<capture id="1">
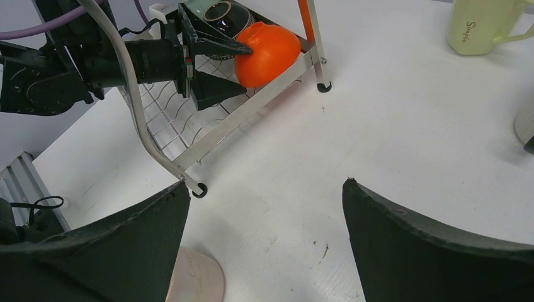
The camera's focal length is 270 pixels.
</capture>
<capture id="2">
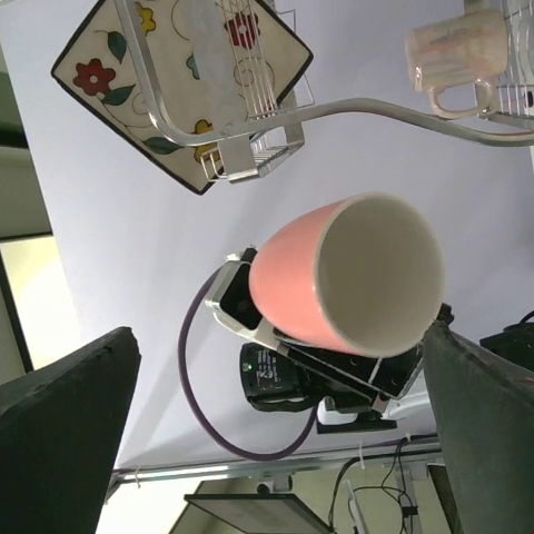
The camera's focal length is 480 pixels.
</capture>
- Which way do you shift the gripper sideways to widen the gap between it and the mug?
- left
